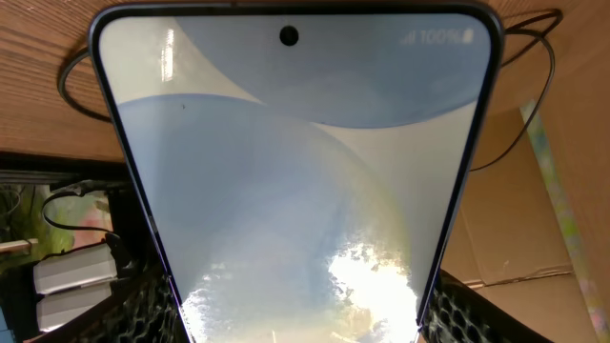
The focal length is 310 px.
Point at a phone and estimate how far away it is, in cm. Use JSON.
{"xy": [297, 109], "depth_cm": 6.6}
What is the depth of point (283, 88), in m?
0.06
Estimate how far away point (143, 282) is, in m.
0.08
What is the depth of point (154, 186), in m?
0.07
